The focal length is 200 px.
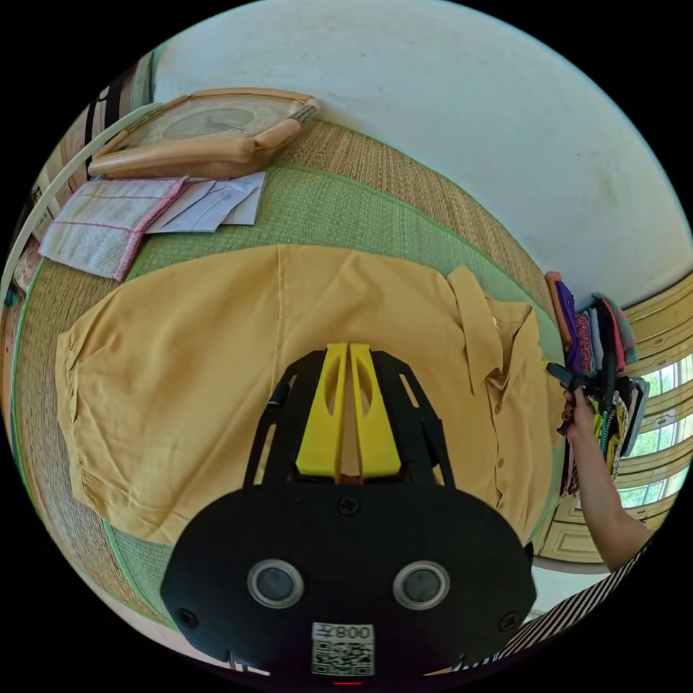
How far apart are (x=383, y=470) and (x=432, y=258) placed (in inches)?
14.79

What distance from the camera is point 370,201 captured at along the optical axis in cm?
30.9

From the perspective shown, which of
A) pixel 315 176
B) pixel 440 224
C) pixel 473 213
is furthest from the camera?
pixel 473 213

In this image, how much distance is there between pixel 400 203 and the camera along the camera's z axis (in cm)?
34.0

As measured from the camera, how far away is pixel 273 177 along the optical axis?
0.25 metres

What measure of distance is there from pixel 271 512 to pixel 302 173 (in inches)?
17.11

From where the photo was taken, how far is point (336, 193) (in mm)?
284

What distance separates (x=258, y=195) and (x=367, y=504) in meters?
0.35

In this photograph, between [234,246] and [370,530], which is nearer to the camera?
[370,530]

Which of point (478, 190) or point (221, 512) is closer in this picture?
point (221, 512)

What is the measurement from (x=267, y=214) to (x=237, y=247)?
0.241 feet

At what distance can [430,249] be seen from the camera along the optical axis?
0.34 m

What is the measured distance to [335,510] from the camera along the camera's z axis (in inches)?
1.81

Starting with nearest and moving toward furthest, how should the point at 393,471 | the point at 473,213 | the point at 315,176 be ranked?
1. the point at 393,471
2. the point at 315,176
3. the point at 473,213

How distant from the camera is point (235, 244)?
0.677 feet

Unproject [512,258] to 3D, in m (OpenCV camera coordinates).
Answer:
(0.589, -0.345, 0.541)

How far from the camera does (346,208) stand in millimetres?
285

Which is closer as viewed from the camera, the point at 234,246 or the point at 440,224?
the point at 234,246

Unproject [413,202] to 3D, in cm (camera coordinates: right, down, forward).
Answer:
(14.3, -33.4, 36.3)

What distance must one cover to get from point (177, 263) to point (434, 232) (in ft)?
1.47

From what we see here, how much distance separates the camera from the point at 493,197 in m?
0.49

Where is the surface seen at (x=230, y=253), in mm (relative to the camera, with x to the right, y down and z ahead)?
(-140, -117, 198)

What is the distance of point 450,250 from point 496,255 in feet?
0.86
